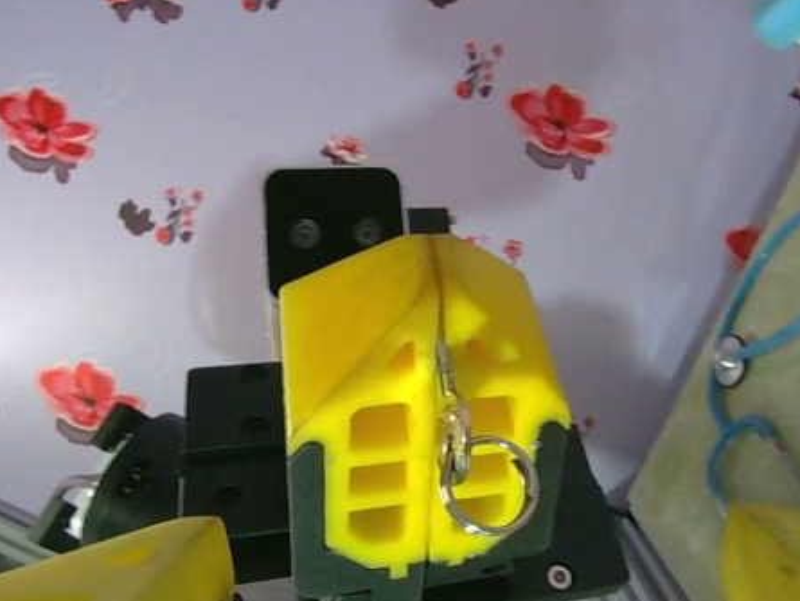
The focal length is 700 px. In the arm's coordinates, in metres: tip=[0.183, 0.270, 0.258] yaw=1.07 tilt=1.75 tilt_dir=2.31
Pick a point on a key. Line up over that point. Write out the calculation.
Key: at (457, 427)
Spot straight below the gripper: right of the image
Error right in the image ~ 0.008 m, ignoring height (the point only appears left of the landing spot because of the viewpoint)
Error up in the image ~ 0.019 m
Image right, in the arm's axes = (cos(yaw), sin(yaw)) = (cos(1.07), sin(1.07)) = (0.480, 0.877)
Image up, in the arm's axes = (-sin(yaw), cos(yaw)) = (-0.877, 0.480)
Move = error right * image right + error up * image up = 0.008 * (0.480, 0.877) + 0.019 * (-0.877, 0.480) = (-0.013, 0.016) m
New position = tip + move = (0.183, 0.270) + (-0.013, 0.016) = (0.170, 0.286) m
Distance to move = sqrt((-0.013)**2 + 0.016**2) = 0.021 m
Lined up before the move (within 0.02 m)? 0.021 >= 0.02, so no
